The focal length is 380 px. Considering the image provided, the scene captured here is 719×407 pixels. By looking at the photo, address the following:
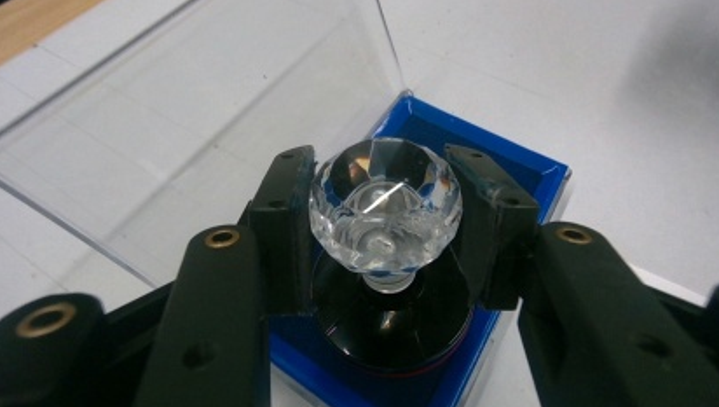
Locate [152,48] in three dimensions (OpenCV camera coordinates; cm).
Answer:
(-12.8, -9.6, 23.3)

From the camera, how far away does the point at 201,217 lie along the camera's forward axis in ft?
0.571

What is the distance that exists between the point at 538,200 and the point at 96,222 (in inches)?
7.76

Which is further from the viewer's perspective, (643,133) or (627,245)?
(643,133)

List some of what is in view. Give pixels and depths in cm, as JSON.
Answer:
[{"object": "stamp", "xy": [386, 255], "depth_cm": 8.8}]

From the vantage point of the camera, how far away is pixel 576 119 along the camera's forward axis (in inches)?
7.86

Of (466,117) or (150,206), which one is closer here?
(150,206)

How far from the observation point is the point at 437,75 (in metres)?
0.217

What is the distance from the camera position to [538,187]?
0.162 meters

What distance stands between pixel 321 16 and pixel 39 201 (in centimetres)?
18.9

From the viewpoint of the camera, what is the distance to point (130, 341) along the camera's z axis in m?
0.068

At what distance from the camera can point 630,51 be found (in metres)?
0.226

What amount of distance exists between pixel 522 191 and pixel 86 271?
175 mm

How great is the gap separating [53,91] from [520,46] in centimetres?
27.6

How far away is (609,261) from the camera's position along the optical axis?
0.070m

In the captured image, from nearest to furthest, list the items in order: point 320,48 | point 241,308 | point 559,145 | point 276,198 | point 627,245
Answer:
point 241,308 < point 276,198 < point 627,245 < point 559,145 < point 320,48

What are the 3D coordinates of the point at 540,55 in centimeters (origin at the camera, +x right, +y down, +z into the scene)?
(10.8, -8.9, 22.5)

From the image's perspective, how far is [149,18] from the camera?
0.814 ft
